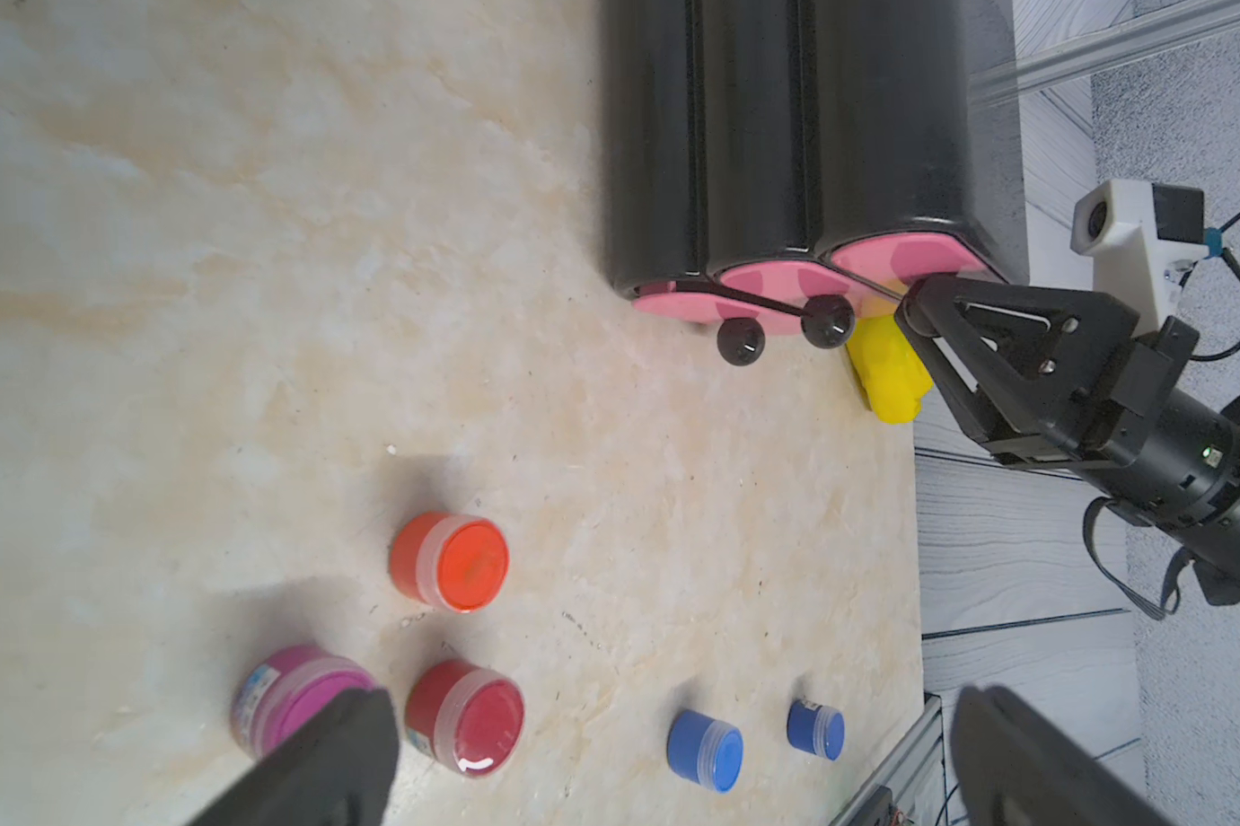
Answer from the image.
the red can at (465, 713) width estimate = 1.7 in
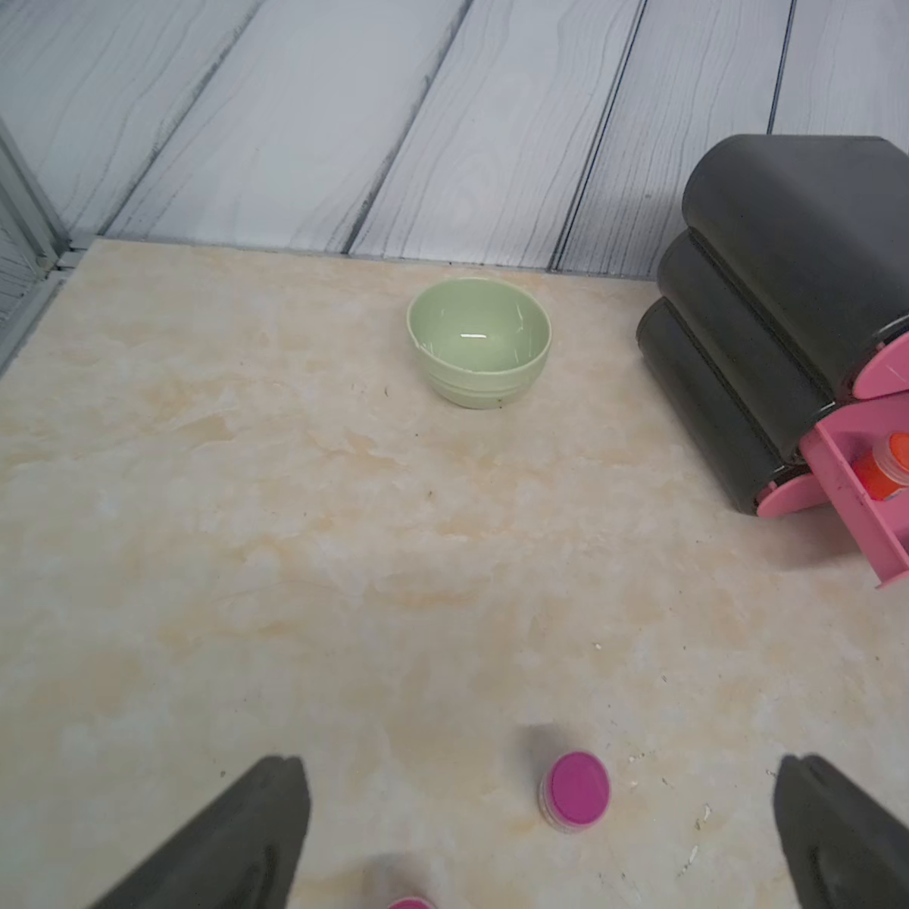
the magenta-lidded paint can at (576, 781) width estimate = 1.4 in
